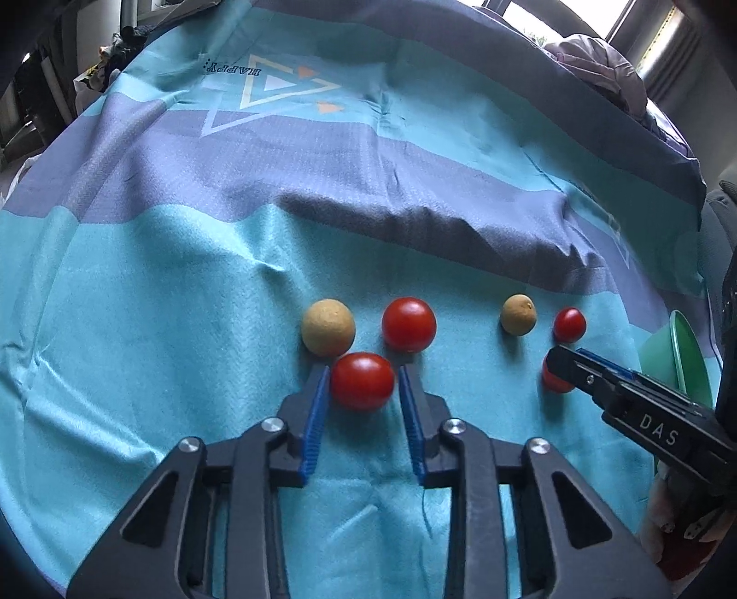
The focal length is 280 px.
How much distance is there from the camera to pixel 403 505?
0.353 feet

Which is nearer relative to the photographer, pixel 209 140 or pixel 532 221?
pixel 209 140

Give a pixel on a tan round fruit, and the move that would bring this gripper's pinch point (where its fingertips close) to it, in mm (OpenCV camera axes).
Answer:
(327,327), offset (-18, -24, -9)

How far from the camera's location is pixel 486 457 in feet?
0.204

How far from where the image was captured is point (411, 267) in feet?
0.531

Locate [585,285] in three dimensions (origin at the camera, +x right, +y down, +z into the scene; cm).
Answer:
(19.4, -1.4, 20.1)

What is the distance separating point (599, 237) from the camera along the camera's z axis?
306mm

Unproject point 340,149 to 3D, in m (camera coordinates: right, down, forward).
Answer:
(-0.023, -0.123, 0.206)

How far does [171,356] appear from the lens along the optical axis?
9.8cm

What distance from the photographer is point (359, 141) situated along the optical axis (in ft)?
0.709

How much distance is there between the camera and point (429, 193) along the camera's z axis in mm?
178

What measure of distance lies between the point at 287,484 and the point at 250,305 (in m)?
0.069

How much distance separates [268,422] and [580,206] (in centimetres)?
46.3

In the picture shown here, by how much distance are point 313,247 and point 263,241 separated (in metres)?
0.029

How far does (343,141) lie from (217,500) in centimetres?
25.0

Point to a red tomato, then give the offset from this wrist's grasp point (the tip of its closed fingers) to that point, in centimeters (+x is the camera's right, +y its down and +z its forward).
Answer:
(362, 381), offset (-0.2, -0.2, -1.7)

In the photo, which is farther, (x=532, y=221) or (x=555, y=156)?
(x=555, y=156)

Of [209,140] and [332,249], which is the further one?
[209,140]

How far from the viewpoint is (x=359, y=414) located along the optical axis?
12.6 cm
